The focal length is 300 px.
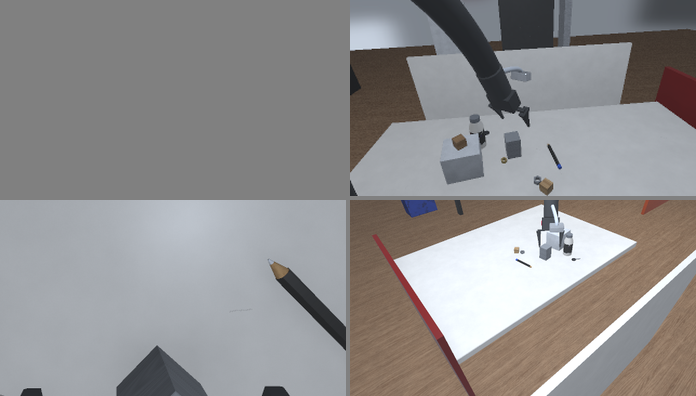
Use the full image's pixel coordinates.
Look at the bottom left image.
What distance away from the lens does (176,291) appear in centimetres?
20.0

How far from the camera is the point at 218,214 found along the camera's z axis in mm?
195

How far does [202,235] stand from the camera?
0.196m

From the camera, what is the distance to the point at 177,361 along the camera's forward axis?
8.24 inches

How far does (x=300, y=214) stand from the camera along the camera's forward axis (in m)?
0.206

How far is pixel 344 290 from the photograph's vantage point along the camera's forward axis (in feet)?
0.729

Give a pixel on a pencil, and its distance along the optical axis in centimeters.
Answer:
(324, 317), 21.1 centimeters
